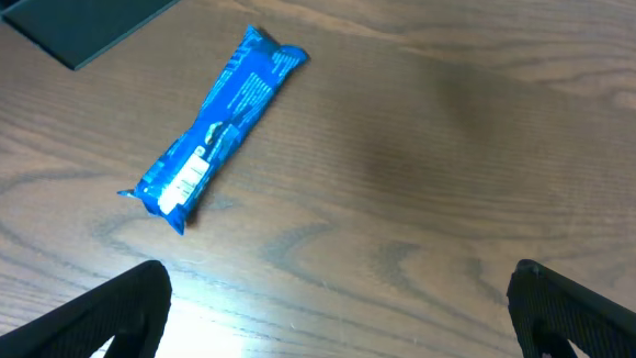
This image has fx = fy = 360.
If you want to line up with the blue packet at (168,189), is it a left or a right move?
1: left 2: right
1
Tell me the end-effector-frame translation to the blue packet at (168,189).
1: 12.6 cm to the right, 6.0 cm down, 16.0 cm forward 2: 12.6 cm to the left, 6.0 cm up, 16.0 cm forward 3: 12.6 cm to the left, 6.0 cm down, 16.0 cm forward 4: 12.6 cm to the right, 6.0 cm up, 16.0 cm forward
3
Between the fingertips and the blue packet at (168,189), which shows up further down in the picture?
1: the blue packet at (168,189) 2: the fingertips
2
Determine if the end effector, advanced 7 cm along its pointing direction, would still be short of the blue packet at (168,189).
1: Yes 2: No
1
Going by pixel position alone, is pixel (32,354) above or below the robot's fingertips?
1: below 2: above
1
